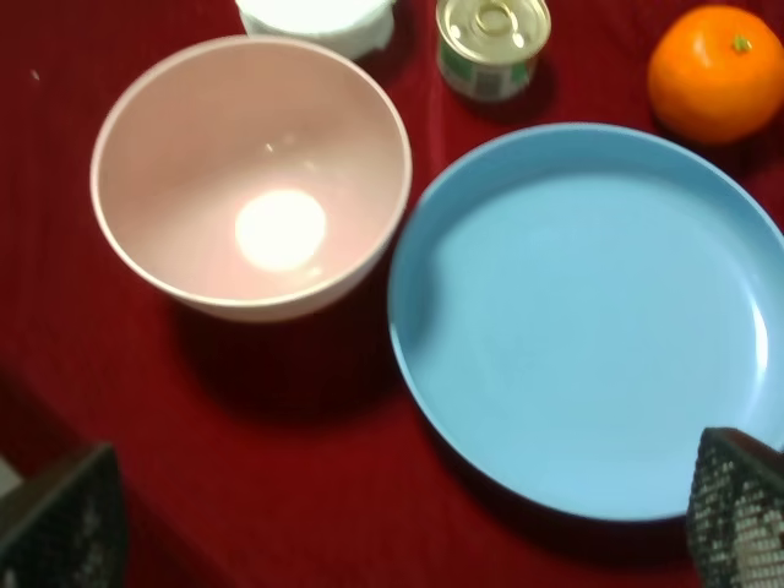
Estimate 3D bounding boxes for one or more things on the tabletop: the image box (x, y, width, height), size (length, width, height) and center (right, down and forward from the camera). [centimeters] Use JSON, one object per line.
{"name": "pink bowl", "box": [91, 37, 321, 284], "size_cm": [14.5, 14.3, 7.2], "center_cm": [-6.4, -4.8, 38.6]}

